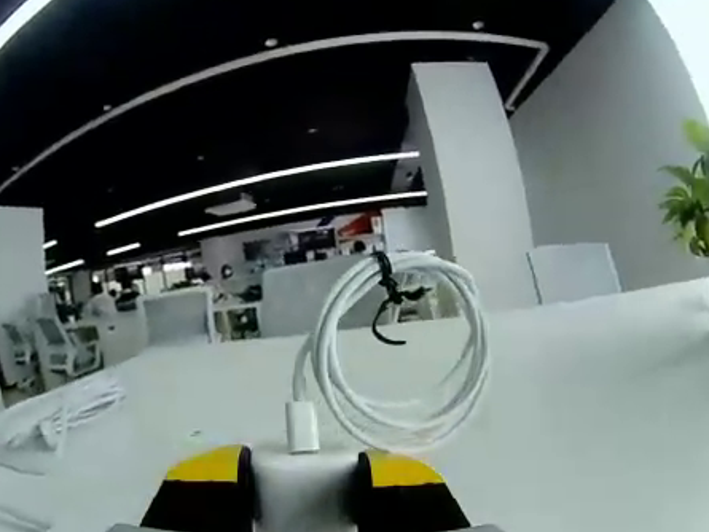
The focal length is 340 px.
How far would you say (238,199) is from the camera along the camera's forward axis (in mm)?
4450

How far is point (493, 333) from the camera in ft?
2.044

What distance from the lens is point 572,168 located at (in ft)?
8.215

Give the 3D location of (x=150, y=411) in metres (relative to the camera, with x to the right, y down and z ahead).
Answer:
(-0.283, 0.202, 0.376)

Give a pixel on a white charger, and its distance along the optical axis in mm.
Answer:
[305,528], 76 mm

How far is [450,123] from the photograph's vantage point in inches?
98.30

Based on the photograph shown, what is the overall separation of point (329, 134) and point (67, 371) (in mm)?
3723

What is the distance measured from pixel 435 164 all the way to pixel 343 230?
86.94 inches

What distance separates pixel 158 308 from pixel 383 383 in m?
1.563

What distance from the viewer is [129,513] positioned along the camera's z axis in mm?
126

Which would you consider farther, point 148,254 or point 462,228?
point 148,254

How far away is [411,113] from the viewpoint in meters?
2.990

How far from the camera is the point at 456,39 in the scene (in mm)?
2139

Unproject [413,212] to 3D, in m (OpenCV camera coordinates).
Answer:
(0.818, -0.739, 4.565)

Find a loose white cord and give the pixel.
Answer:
(53, 411)

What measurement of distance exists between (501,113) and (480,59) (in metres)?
0.564

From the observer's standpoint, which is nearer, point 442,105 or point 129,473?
point 129,473

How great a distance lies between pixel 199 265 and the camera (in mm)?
4518

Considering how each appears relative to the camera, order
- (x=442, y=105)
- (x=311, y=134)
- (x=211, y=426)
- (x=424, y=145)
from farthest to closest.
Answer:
(x=311, y=134) → (x=424, y=145) → (x=442, y=105) → (x=211, y=426)
